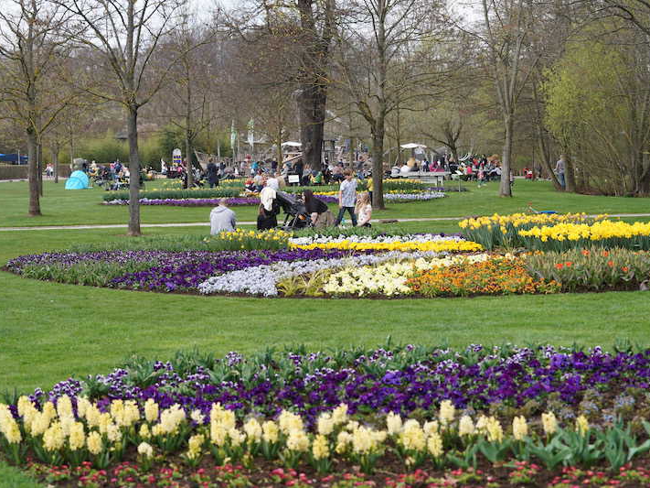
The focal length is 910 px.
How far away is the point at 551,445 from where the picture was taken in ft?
15.5

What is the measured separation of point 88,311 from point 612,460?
7116 mm

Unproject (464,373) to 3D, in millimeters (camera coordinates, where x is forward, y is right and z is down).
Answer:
(6333, 977, 900)

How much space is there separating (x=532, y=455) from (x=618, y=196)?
3119 centimetres

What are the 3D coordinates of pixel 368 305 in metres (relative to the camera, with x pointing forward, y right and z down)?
(10.53, 0.51, 0.71)

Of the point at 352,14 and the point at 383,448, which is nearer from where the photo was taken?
the point at 383,448

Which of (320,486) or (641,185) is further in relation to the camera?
(641,185)

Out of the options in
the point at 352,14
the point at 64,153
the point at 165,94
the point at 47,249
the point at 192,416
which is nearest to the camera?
the point at 192,416

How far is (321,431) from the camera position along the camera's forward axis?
5.01 m

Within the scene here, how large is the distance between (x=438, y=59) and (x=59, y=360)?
19576 mm

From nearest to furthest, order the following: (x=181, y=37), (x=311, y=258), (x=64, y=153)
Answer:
1. (x=311, y=258)
2. (x=181, y=37)
3. (x=64, y=153)

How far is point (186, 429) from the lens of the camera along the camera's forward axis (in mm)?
5338

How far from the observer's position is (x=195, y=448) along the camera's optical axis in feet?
16.4

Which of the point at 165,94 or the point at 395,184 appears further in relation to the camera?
the point at 165,94

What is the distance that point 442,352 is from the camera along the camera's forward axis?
7017 millimetres

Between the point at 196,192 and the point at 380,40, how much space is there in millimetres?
10266

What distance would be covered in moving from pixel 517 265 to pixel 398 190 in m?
21.1

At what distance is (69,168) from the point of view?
226 feet

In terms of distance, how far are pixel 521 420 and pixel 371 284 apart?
6451mm

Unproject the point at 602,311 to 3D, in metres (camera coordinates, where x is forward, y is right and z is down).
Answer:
(9.52, 2.91, 0.71)

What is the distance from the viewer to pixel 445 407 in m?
5.28

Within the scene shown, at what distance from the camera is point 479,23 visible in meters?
33.6

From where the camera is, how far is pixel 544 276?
1123cm
